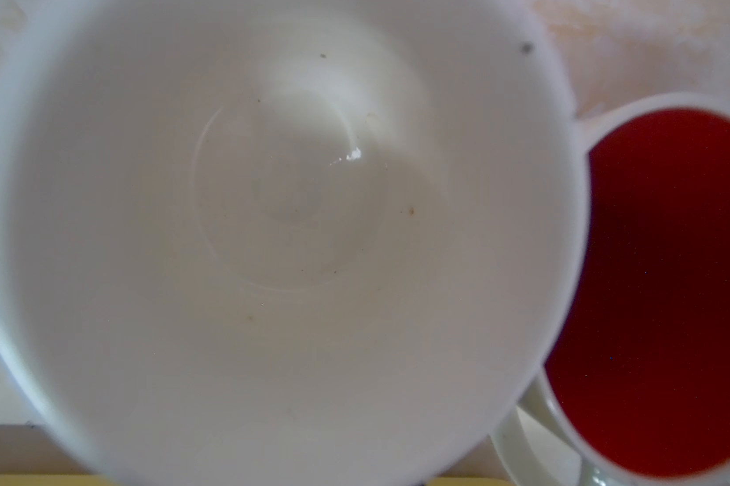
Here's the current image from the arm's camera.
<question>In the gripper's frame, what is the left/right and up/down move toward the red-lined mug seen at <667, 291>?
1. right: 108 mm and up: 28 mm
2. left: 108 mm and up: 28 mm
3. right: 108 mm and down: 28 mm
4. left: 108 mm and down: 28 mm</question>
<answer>1.</answer>
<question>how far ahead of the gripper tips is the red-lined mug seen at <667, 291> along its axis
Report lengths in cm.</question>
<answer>1.8 cm</answer>
